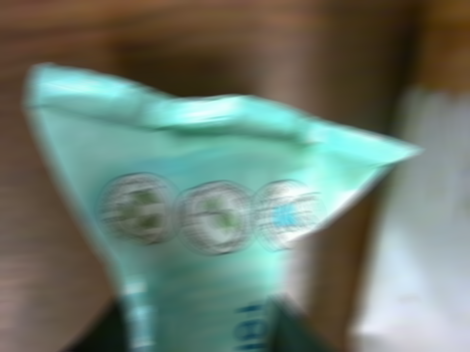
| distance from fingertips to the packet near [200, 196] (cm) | 4 |
